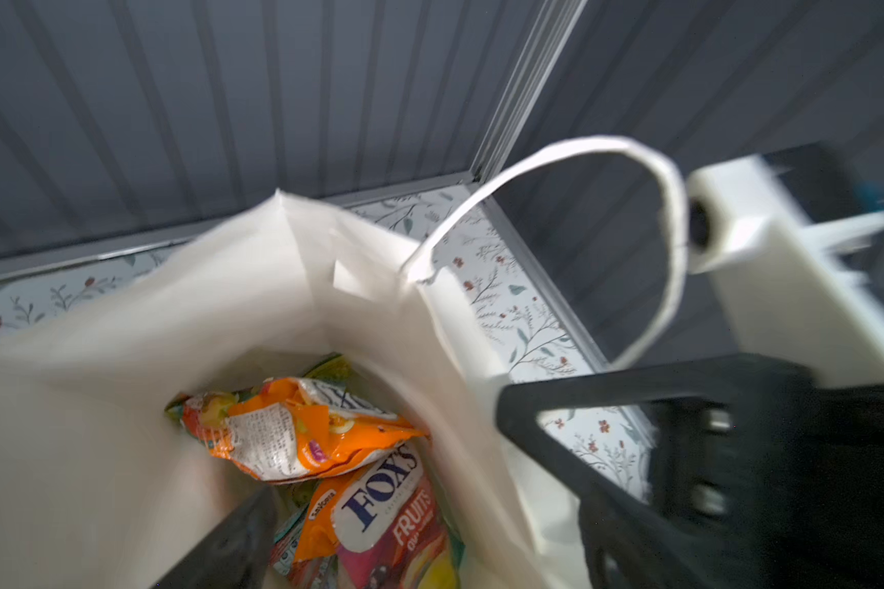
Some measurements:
**Question:** Is the orange packet seen at x=295, y=425 beyond where the jaws end up after a 6 centimetres advance along their pointing direction?
a: No
b: Yes
**Answer:** b

**Question:** left or right to line up w/ the orange packet seen at x=295, y=425?
a: right
b: left
**Answer:** b

